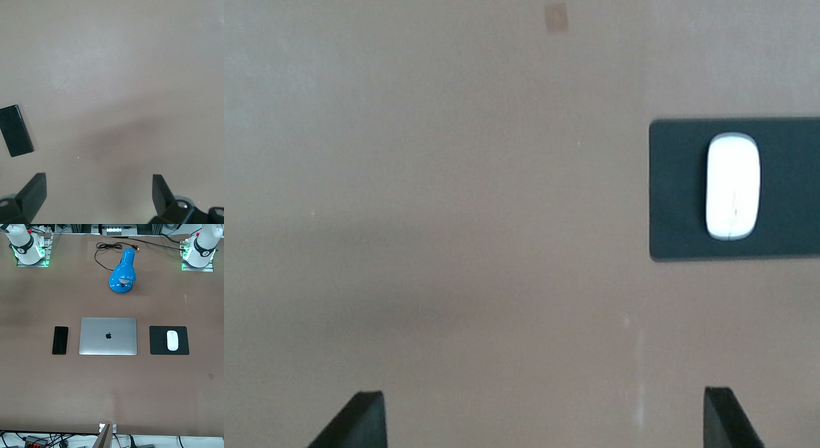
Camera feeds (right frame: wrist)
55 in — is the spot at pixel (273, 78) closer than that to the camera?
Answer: Yep.
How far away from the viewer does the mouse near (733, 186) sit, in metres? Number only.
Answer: 0.580
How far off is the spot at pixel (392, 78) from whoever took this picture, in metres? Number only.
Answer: 0.591
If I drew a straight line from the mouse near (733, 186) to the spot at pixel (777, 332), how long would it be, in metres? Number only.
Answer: 0.186
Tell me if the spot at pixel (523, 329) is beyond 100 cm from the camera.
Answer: Nope.
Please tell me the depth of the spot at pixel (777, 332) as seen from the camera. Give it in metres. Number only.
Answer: 0.616
